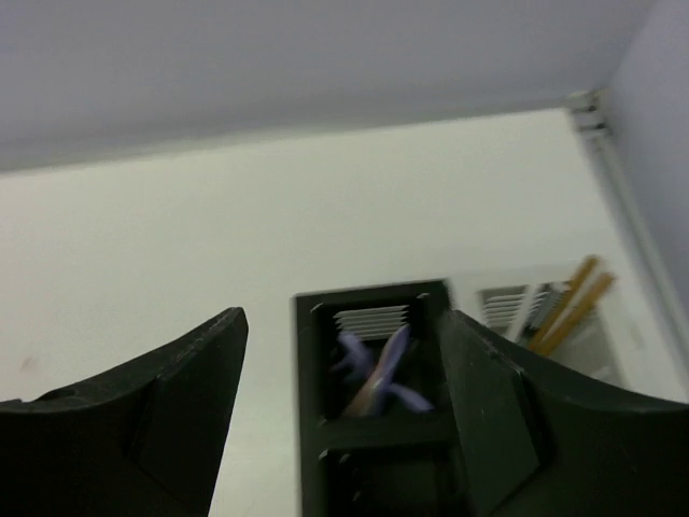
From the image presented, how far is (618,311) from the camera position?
0.904ft

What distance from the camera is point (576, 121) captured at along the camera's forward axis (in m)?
0.499

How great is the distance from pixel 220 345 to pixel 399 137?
441mm

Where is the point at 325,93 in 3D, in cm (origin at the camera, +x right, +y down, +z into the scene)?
(-1.8, -19.8, 51.2)

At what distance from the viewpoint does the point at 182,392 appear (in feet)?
0.301

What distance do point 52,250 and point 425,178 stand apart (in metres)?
0.438

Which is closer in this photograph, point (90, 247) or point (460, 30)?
point (460, 30)

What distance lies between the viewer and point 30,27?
421 mm

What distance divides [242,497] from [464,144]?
1.408 feet

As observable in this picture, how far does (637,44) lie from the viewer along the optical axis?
460 millimetres

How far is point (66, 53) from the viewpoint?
0.449 metres

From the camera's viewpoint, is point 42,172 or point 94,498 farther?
point 42,172

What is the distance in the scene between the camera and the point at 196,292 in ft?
1.458

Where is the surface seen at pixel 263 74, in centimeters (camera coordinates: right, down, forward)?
(-8.9, -20.8, 48.4)

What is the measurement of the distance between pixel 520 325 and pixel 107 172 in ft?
1.658

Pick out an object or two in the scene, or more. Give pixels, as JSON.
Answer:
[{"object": "black mesh holder", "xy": [371, 442]}]

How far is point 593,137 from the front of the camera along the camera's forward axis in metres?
0.487
